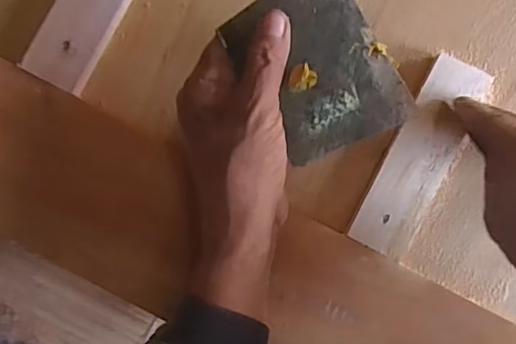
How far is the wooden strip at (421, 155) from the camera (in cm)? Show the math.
Endpoints: (469, 63), (373, 250)
Actual size ≈ 15.1 cm
Size in pixels = √((469 − 373)² + (250 − 63)²) = 210 px
Focal length ≈ 520 px
Distance from the camera = focal length × actual size / size in pixels = 520 × 15.1 / 210 = 37.4 cm
